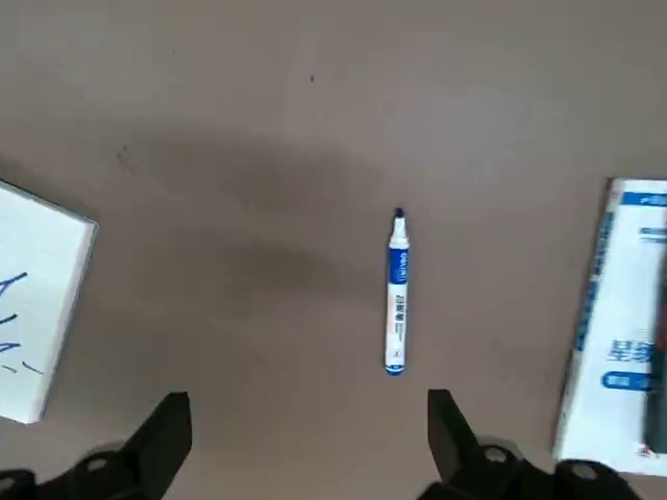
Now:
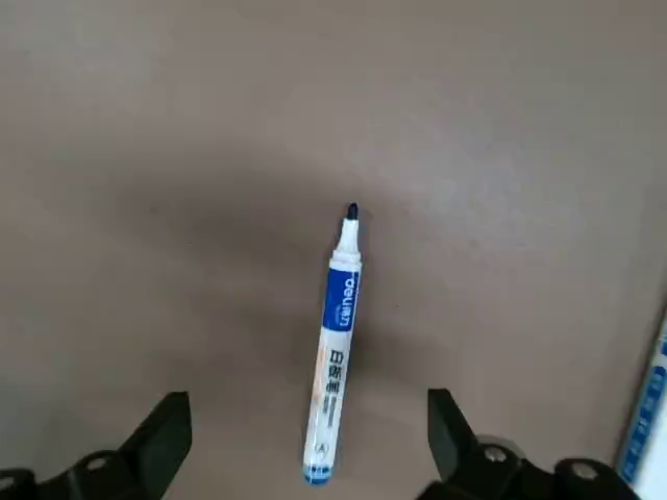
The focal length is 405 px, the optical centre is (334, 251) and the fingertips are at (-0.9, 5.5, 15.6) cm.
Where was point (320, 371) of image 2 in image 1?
[391, 309]
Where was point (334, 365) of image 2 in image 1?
[399, 304]
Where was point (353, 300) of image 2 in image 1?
[407, 265]
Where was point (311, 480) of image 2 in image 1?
[389, 372]
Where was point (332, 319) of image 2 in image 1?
[395, 277]
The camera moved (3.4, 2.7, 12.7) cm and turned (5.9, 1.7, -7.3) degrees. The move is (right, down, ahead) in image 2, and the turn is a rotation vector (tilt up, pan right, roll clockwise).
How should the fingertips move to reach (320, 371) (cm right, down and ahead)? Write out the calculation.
Match in image 1: (391, 309)
Lens distortion: small
With the camera's turn undone = (391, 309) rotated by (-5.9, -1.7, 7.3) degrees = (369, 358)
Disparity in x = 369 − 320 = 49 px
Pixels from centre = 369 − 334 = 35 px
Depth = (focal length × move right − pixels from centre × move ahead) ÷ disparity = (405 × 3.4 − 35 × 12.7) ÷ 49 = (1377 − 444.5) ÷ 49 = 932.5 ÷ 49 = 19.0 cm
Right of the camera = (x − centre x) × depth ÷ focal length = (320 − 334) × 19.0 ÷ 405 = -0.7 cm
Down from the camera = (y − centre y) × depth ÷ focal length = (371 − 251) × 19.0 ÷ 405 = 5.6 cm
Offset = (right, down, depth) − fingertips = (-0.7, 5.6, 19.0) − (-0.9, 5.5, 15.6) = (0.2, 0.1, 3.4) cm
Would the fingertips close on that exact spot? no
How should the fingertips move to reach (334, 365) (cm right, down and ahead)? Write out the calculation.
Match in image 1: (399, 304)
Lens distortion: small
With the camera's turn undone = (399, 304) rotated by (-5.9, -1.7, 7.3) degrees = (378, 354)
Disparity in x = 378 − 334 = 44 px
Pixels from centre = 378 − 334 = 44 px
Depth = (focal length × move right − pixels from centre × move ahead) ÷ disparity = (405 × 3.4 − 44 × 12.7) ÷ 44 = (1377 − 558.8) ÷ 44 = 818.2 ÷ 44 = 18.6 cm
Right of the camera = (x − centre x) × depth ÷ focal length = (334 − 334) × 18.6 ÷ 405 = 0.0 cm
Down from the camera = (y − centre y) × depth ÷ focal length = (365 − 251) × 18.6 ÷ 405 = 5.2 cm
Offset = (right, down, depth) − fingertips = (0.0, 5.2, 18.6) − (-0.9, 5.5, 15.6) = (0.9, -0.3, 3.0) cm
Would the fingertips close on that exact spot? no
